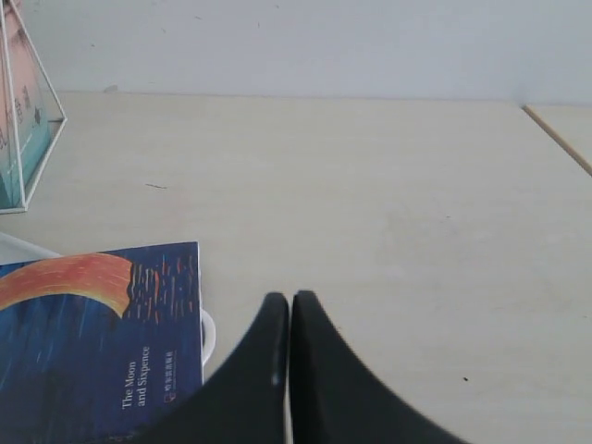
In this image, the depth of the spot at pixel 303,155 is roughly 53.5 centimetres.
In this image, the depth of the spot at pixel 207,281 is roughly 36.5 centimetres.
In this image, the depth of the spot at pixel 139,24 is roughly 60.5 centimetres.
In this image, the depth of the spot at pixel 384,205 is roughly 45.8 centimetres.
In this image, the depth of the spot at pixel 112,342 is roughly 29.4 centimetres.
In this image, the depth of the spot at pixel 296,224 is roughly 42.8 centimetres.
